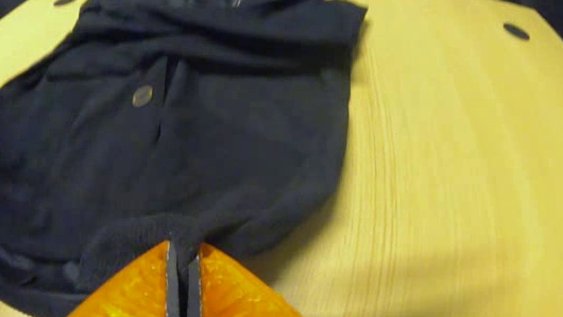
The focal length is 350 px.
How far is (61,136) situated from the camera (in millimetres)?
273

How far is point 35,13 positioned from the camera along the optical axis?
49.0cm

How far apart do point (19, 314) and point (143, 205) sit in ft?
0.441

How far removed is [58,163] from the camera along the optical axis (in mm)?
252

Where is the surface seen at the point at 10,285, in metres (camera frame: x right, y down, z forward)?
(-0.180, 0.111, 0.177)

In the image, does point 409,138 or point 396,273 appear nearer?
point 396,273

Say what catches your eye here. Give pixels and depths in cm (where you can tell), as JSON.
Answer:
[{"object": "table", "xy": [479, 164]}, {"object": "garment", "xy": [182, 142], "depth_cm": 27.9}]

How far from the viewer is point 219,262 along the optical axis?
5.14 inches

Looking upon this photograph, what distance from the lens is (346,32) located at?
0.403 m

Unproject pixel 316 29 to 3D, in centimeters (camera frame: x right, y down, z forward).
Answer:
(5.0, -17.2, 39.8)

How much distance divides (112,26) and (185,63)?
0.116m

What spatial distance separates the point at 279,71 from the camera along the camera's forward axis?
1.186 ft

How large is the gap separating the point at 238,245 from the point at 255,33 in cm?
25.3

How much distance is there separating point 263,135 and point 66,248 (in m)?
0.191

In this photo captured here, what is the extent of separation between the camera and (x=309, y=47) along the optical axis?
0.364 meters

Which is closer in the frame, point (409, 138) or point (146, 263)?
point (146, 263)

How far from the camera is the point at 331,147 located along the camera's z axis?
0.293 meters

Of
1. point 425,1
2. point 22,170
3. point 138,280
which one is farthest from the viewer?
point 425,1
